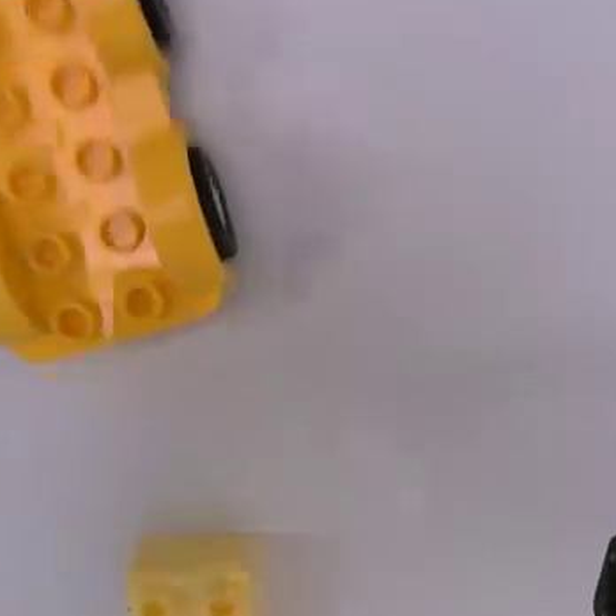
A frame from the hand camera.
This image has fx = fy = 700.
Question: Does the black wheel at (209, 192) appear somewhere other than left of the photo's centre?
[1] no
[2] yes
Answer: [1] no

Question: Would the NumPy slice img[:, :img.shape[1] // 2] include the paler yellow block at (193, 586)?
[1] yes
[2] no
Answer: [1] yes

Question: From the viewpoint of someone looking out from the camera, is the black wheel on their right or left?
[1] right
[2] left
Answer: [2] left

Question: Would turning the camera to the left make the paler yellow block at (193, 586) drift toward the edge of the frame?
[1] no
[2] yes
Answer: [1] no

